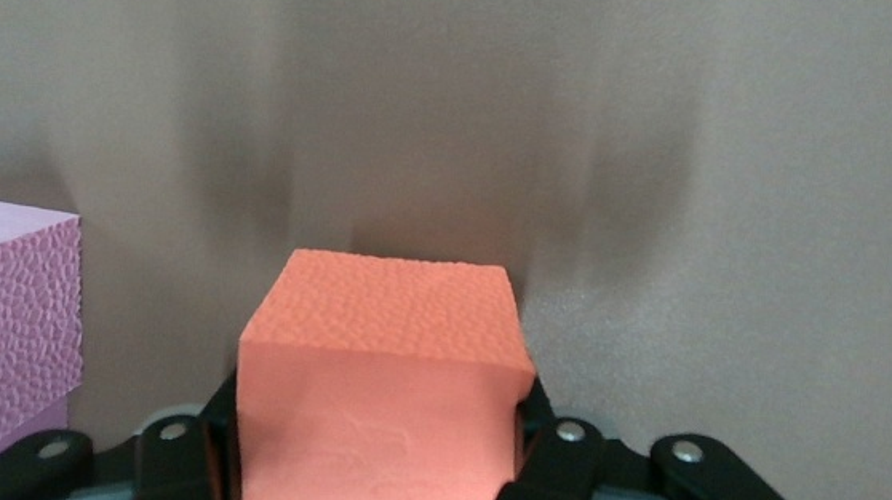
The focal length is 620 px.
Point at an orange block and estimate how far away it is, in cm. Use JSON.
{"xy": [384, 369], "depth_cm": 11.8}
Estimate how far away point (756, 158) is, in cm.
15.8
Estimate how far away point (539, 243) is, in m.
0.173
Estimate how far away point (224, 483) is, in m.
0.119
